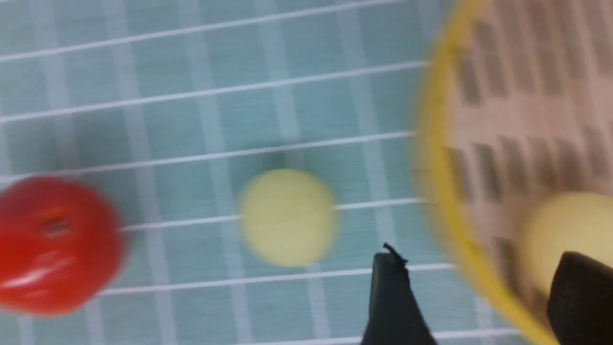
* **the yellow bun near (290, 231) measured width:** 5.0 centimeters
